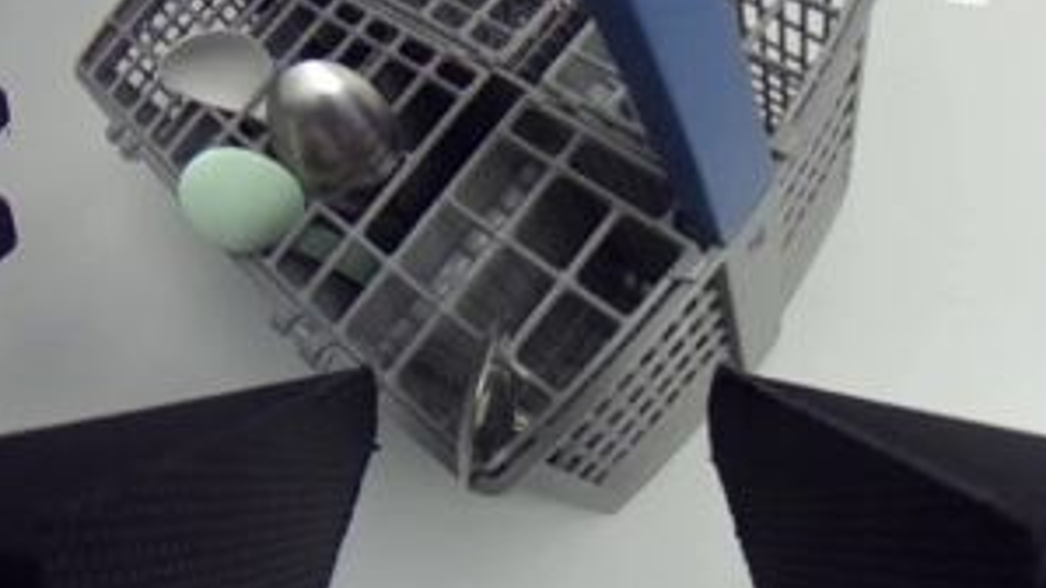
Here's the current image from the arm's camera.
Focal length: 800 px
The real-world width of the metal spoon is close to 0.033 m.
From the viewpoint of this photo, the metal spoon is 0.167 m away.
